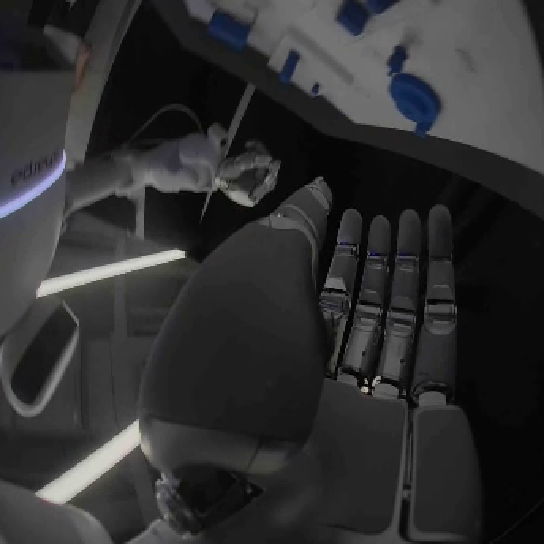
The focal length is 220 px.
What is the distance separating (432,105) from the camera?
0.484ft

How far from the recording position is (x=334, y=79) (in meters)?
0.24

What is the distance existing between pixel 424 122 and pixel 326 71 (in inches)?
5.47

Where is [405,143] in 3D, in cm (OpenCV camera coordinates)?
(23.2, -18.0, 30.2)

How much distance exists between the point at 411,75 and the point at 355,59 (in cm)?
7.3

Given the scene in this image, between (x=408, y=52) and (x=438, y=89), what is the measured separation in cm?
4.4

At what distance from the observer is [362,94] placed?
0.25m

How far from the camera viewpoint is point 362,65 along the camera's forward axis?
0.616 ft

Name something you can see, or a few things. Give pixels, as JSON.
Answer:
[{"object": "board", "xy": [435, 30]}]

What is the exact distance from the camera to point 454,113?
142mm

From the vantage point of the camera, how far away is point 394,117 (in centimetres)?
25.3

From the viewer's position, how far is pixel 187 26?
0.34 m

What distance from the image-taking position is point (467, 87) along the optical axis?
102 mm

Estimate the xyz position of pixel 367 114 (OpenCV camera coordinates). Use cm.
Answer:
(16.4, -22.1, 31.1)
